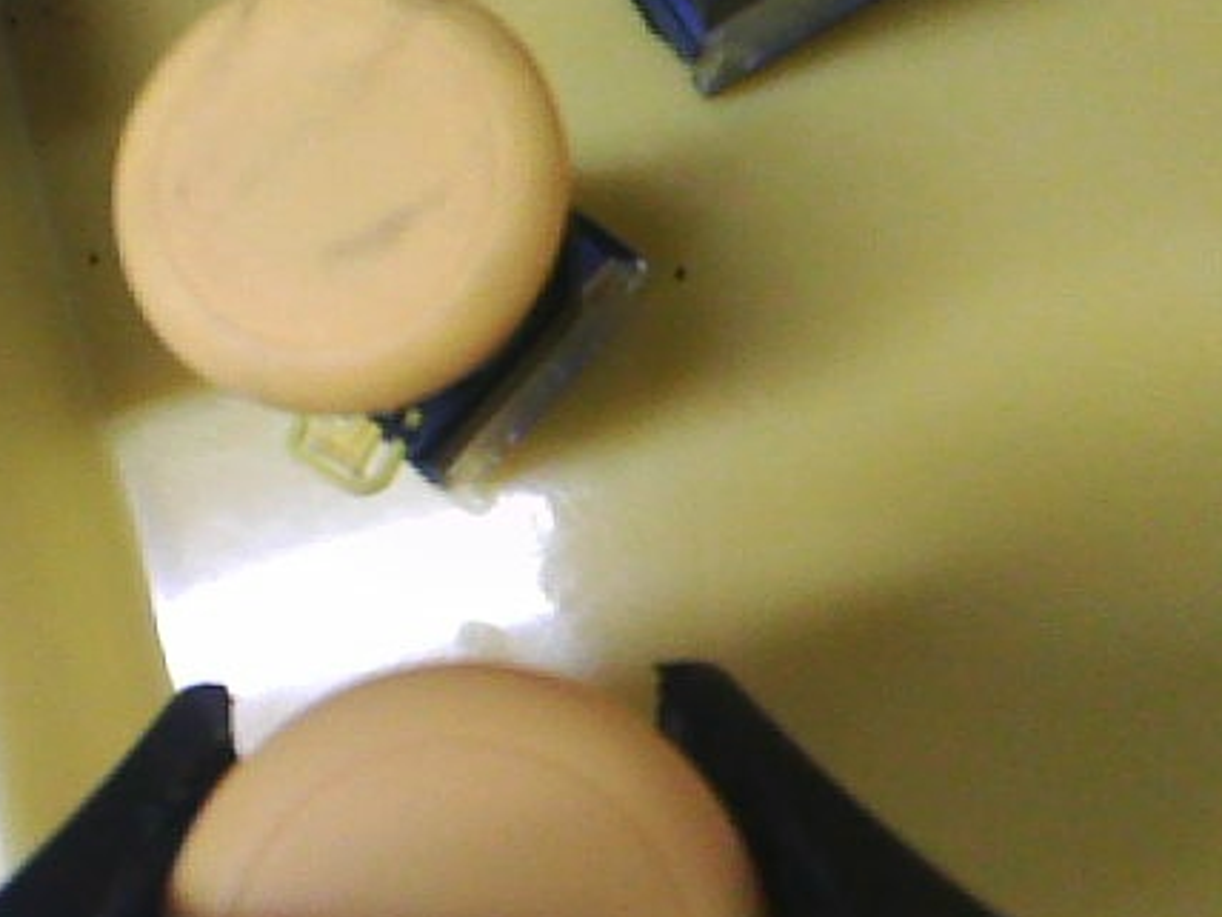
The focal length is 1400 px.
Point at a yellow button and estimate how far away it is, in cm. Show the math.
Position in the image: (346, 175)
Edge pixels: (115, 188), (569, 188)
Apparent size = 569 − 115 = 454 px
Physical size ≈ 3.8 cm
Depth = focal length × physical size ÷ apparent size = 1400 × 3.8 ÷ 454 = 11.7 cm
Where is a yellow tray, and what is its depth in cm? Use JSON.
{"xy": [963, 435], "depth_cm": 17.6}
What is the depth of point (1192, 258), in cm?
17.4
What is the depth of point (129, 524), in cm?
19.3
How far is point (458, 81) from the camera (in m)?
0.114
